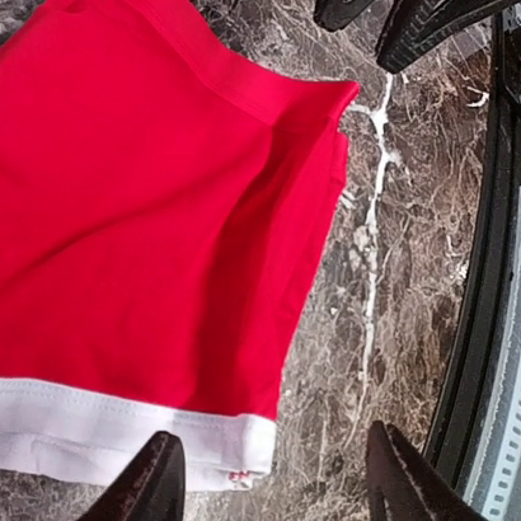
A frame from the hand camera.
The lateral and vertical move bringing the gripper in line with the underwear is 2.5 in left and 0.8 in up.
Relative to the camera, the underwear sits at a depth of 6.0 in.
